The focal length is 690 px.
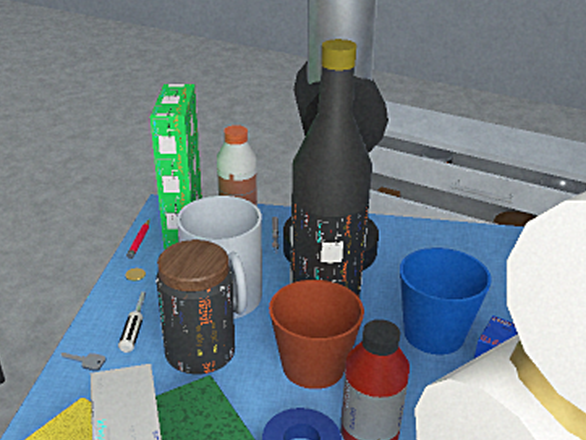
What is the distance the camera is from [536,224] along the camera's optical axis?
0.288m

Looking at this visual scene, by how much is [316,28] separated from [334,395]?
36.0 centimetres

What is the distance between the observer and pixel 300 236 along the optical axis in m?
0.683

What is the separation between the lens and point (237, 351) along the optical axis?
2.337 feet

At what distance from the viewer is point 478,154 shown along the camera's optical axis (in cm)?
178.9

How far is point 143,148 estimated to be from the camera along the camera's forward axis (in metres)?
2.852

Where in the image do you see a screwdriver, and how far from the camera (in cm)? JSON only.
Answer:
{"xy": [131, 327], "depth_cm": 71.5}

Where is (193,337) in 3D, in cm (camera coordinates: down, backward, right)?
(11.1, -64.9, -9.4)

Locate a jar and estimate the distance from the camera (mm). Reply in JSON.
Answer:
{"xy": [196, 306], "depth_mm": 629}

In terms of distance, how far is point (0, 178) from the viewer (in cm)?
261.7

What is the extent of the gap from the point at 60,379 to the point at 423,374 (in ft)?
1.182

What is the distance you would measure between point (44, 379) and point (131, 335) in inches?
3.76

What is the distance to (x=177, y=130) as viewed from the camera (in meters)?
0.768

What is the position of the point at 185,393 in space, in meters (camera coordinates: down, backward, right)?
(0.156, -0.611, -0.096)

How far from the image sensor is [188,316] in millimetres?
635
